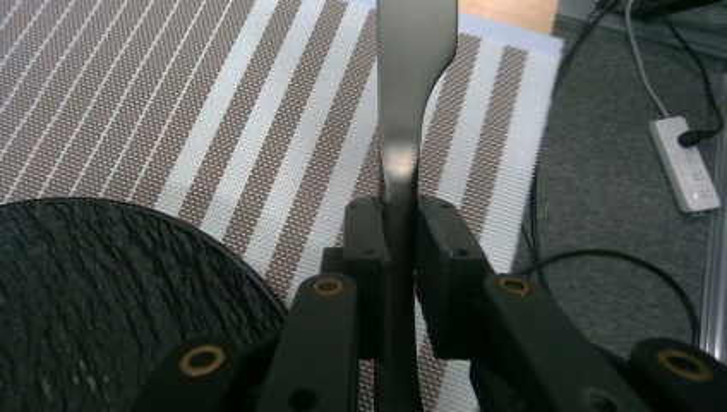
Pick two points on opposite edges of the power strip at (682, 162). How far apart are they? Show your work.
Physical size ≈ 21.1 cm
Opposite edges: (665, 118), (702, 210)
Size in pixels = √((702 - 665)² + (210 - 118)²) = 99 px
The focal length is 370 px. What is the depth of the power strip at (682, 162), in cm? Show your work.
Depth = focal length × physical size / size in pixels = 370 × 21.1 / 99 = 78.9 cm
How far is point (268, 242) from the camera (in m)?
0.16
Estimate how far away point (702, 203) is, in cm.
76.7
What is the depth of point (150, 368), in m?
0.13
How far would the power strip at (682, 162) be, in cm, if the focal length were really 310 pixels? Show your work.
Depth = focal length × physical size / size in pixels = 310 × 21.1 / 99 = 66.1 cm
